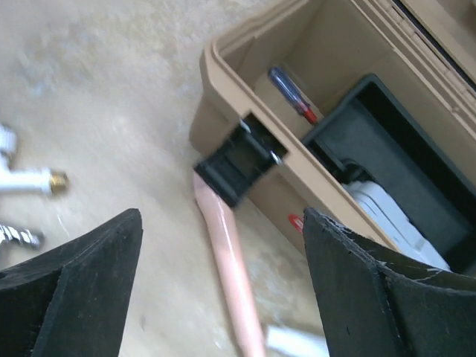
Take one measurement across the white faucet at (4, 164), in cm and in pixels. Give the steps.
Actual size ≈ 7.1 cm
Opposite edges: (0, 123), (7, 191)
Apparent size = √((7 − 0)² + (191 − 123)²) = 68 px
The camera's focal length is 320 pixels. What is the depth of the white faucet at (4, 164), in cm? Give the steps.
Depth = focal length × actual size ÷ apparent size = 320 × 7.1 ÷ 68 = 33.4 cm
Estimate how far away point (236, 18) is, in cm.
51.8
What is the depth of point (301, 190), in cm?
27.7
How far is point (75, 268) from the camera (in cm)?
8.2
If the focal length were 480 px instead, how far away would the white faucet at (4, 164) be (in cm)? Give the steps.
Depth = focal length × actual size ÷ apparent size = 480 × 7.1 ÷ 68 = 50.1 cm
